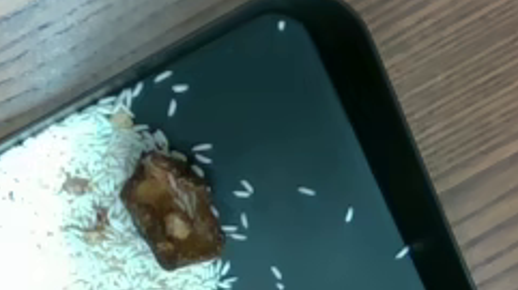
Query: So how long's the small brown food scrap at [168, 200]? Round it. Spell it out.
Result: four centimetres
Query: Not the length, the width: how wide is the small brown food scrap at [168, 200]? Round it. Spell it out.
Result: three centimetres
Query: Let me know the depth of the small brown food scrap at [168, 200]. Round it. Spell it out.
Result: twenty-five centimetres
